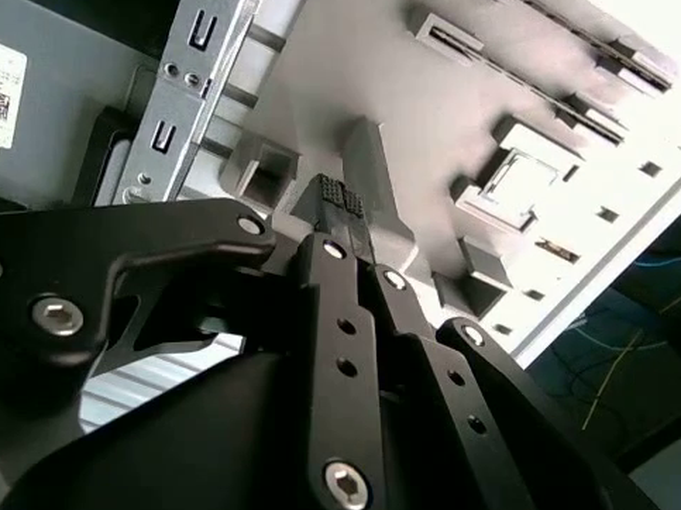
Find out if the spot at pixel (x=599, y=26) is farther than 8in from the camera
yes
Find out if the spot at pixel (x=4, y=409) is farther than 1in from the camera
yes
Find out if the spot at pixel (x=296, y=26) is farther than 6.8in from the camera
yes
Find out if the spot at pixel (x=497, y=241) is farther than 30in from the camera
no
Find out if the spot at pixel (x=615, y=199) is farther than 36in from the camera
no
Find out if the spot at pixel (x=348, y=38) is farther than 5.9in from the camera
yes
